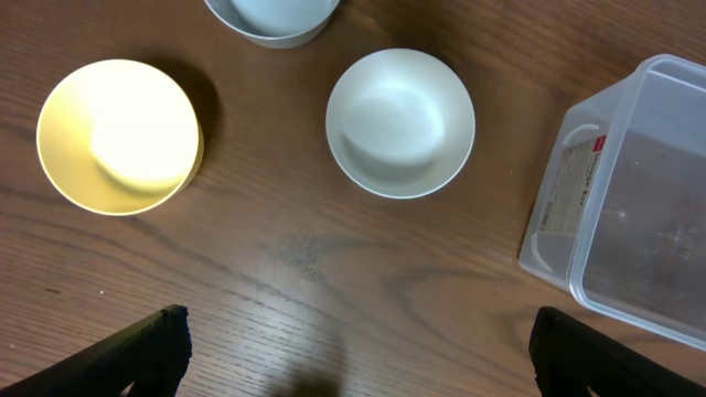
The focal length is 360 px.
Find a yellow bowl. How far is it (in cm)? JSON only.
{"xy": [118, 131], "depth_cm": 31.1}
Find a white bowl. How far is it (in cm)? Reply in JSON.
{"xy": [400, 117], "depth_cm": 32.7}
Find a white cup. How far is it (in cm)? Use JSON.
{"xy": [278, 23], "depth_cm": 32.5}
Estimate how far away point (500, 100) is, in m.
0.34
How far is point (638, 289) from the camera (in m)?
0.34
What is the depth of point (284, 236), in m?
0.32
